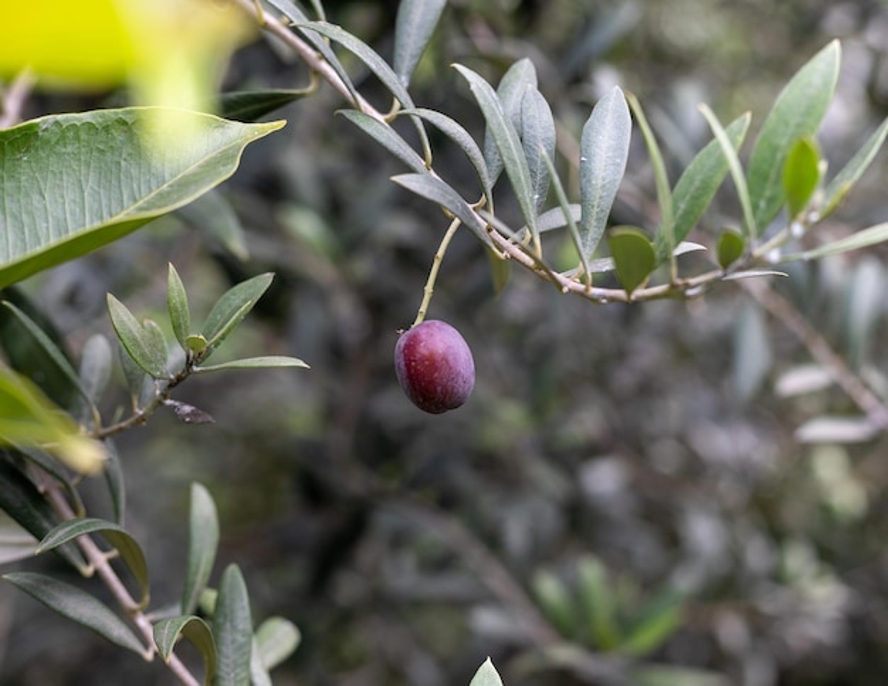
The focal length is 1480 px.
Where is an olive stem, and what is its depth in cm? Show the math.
Location: (436, 271)
Endpoints: (416, 325), (454, 217)
Span in pixels = sqrt((454 - 416)^2 + (325 - 217)^2) = 114 px
Actual span: about 2.6 cm
Depth = focal length * actual span / span in pixels = 1480 * 2.6 / 114 = 33.8 cm
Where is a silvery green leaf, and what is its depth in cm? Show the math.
Location: (602, 165)
Endpoints: (587, 258), (614, 87)
Span in pixels = sqrt((614 - 587)^2 + (258 - 87)^2) = 173 px
Actual span: about 4.0 cm
Depth = focal length * actual span / span in pixels = 1480 * 4.0 / 173 = 34.2 cm
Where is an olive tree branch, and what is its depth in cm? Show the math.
Location: (149, 406)
Endpoints: (95, 438), (196, 363)
Span in pixels = sqrt((196 - 95)^2 + (438 - 363)^2) = 126 px
Actual span: about 2.9 cm
Depth = focal length * actual span / span in pixels = 1480 * 2.9 / 126 = 34.1 cm
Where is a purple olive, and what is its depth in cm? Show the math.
Location: (434, 366)
Endpoints: (419, 325), (450, 408)
Span in pixels = sqrt((450 - 419)^2 + (408 - 325)^2) = 89 px
Actual span: about 2.0 cm
Depth = focal length * actual span / span in pixels = 1480 * 2.0 / 89 = 33.3 cm
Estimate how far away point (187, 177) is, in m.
0.300
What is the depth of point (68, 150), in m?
0.308
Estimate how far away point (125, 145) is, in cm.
30.5
